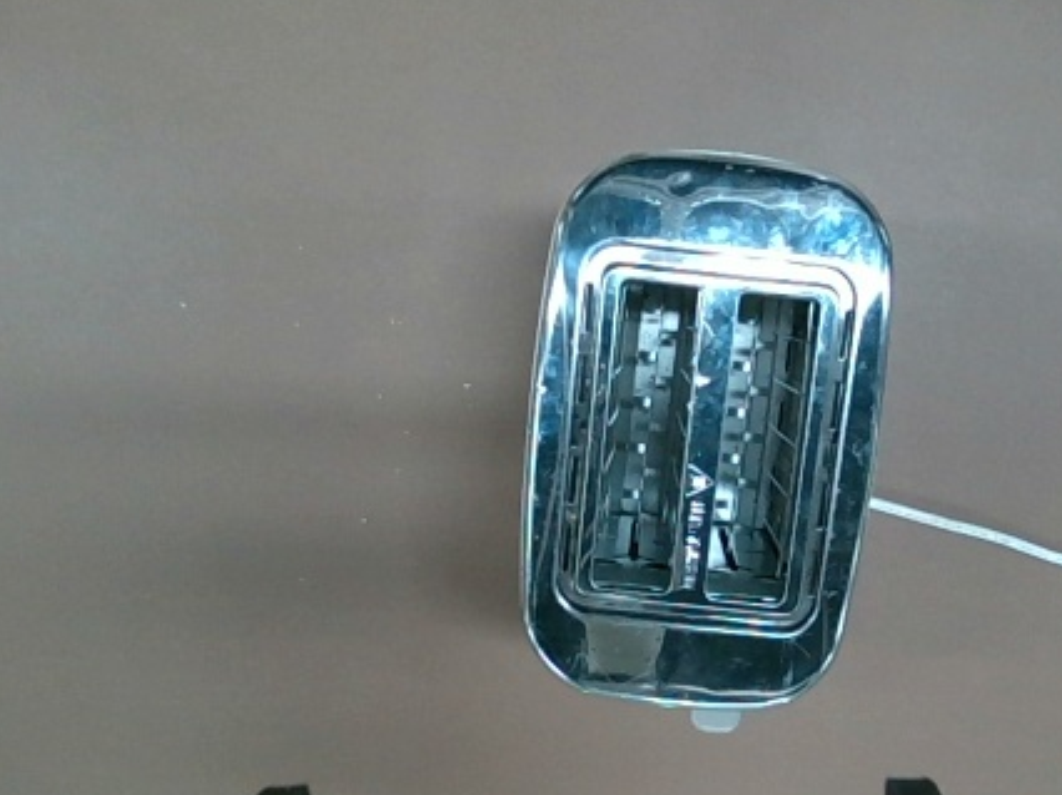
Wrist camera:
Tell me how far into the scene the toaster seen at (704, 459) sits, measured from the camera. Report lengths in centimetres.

around 42.9 centimetres

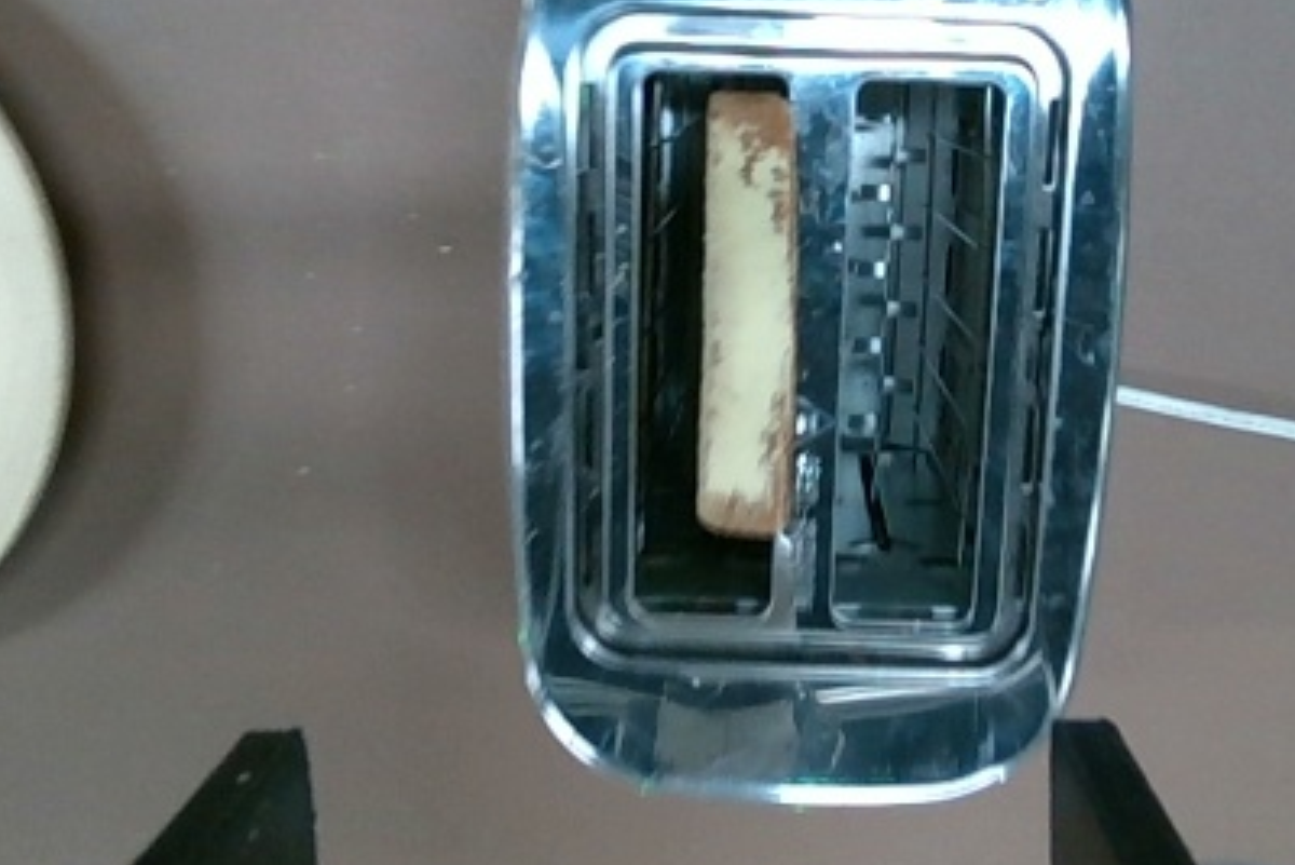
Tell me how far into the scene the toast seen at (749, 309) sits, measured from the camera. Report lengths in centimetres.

around 27.3 centimetres

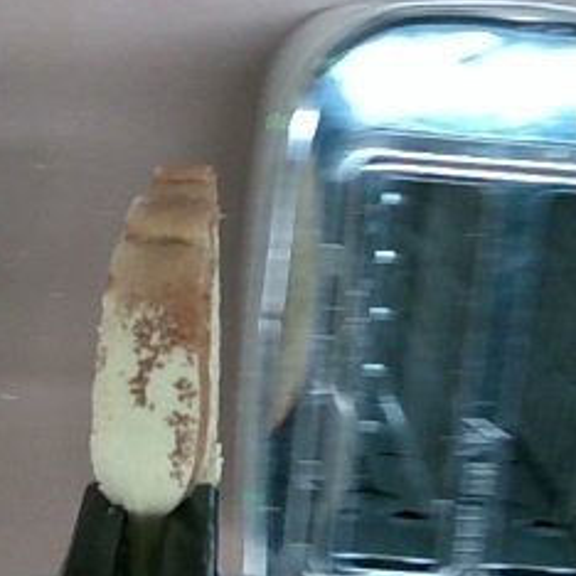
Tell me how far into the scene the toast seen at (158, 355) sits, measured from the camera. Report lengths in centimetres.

around 14.8 centimetres

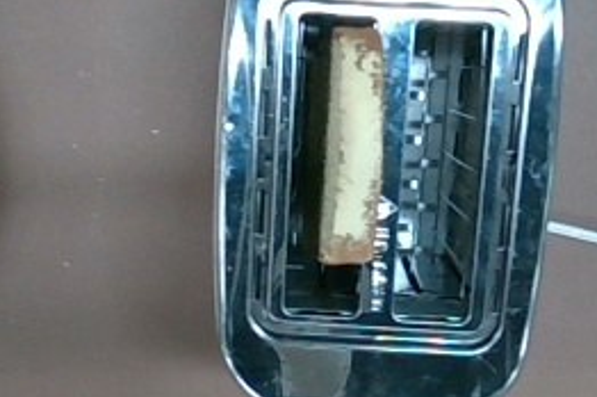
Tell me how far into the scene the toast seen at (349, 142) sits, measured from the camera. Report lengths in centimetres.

around 36.1 centimetres

